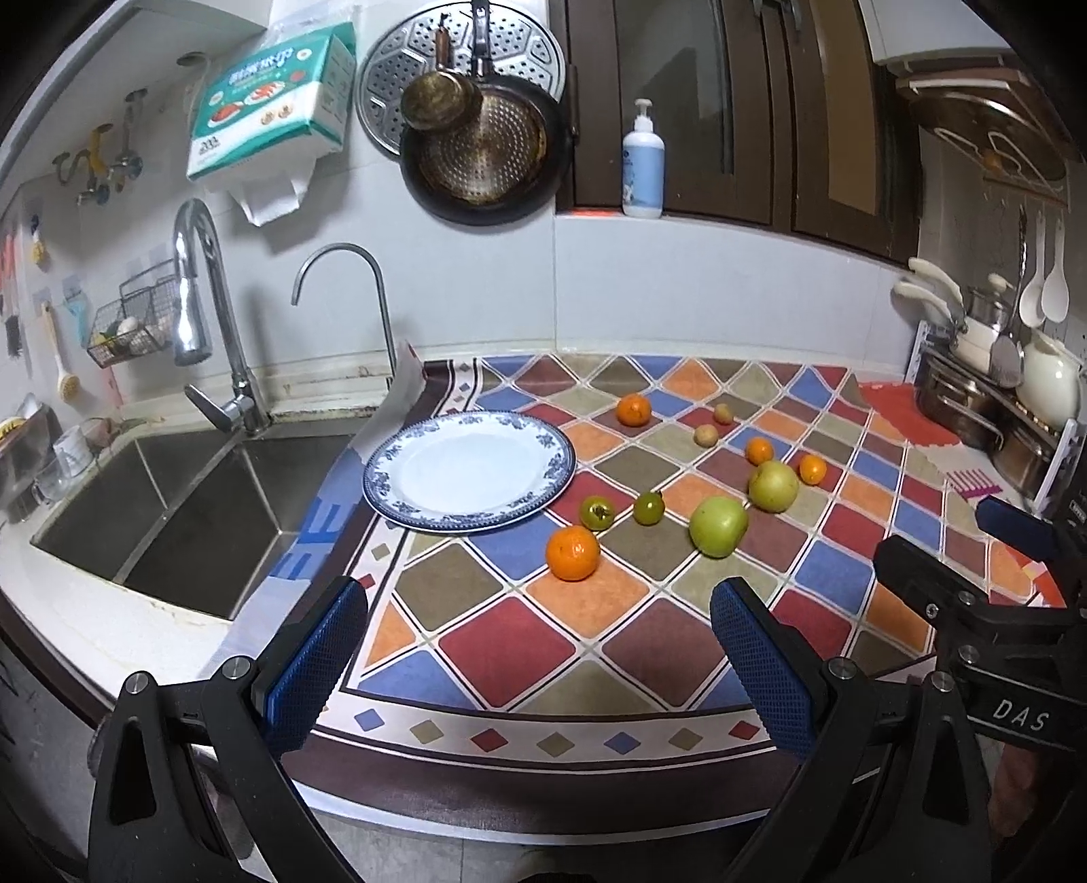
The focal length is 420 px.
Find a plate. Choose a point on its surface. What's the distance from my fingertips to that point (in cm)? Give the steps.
Where the fingertips would meet: at (538, 570), depth ≈ 13.1 cm
Plate: at (469, 523), depth ≈ 34.4 cm
Forward = object depth − fingertip depth = 34.4 − 13.1 = 21.3 cm
Right of the fingertips ≈ -5.8 cm
Down from the fingertips ≈ 1.7 cm
Distance = √(forward² + right² + down²) = √(21.3² + (-5.8)² + 1.7²) = 22.1 cm
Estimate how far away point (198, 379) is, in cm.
62.2
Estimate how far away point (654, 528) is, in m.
0.350
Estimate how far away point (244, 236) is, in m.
0.485
